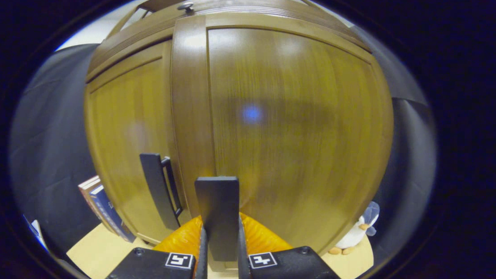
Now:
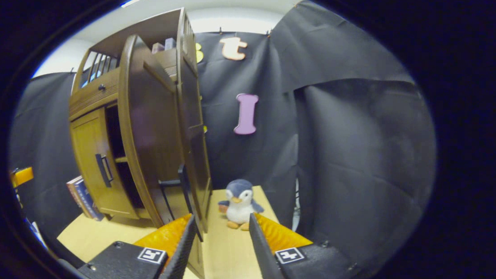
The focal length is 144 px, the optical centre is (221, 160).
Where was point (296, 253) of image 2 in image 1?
on the gripper
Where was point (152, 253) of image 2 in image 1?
on the gripper
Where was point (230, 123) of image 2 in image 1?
hidden
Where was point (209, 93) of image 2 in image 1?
hidden
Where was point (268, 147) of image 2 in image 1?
hidden
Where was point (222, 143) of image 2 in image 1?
hidden
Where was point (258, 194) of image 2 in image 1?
hidden
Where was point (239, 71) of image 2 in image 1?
hidden
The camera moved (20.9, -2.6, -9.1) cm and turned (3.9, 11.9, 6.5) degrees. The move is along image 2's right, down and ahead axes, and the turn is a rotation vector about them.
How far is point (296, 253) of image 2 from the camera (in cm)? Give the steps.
Match in image 1: it moves with the camera, so can't triangulate
Estimated depth ≈ 6.0 cm
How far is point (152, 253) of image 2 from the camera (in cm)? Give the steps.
Match in image 1: it moves with the camera, so can't triangulate
Estimated depth ≈ 6.1 cm
